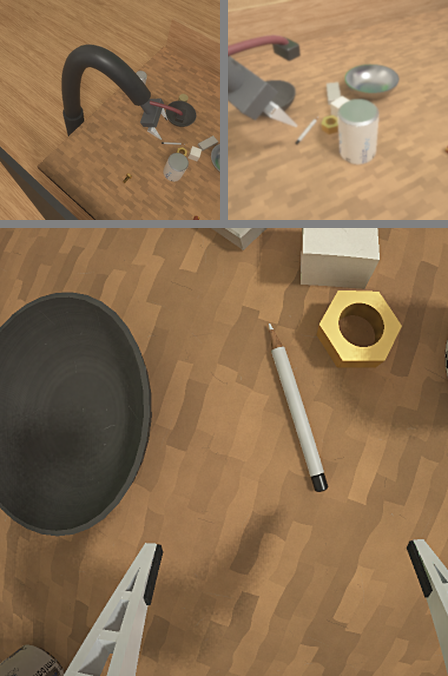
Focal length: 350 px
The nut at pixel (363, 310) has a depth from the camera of 16.6 centimeters.
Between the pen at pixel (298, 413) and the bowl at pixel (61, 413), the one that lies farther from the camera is the bowl.
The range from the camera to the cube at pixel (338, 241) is 14.1 centimeters.
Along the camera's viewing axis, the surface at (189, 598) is 20.5 centimeters out.
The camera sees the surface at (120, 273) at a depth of 20.2 centimeters.
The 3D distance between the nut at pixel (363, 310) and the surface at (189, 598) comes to 19.9 centimeters.
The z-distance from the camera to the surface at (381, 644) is 18.4 centimeters.
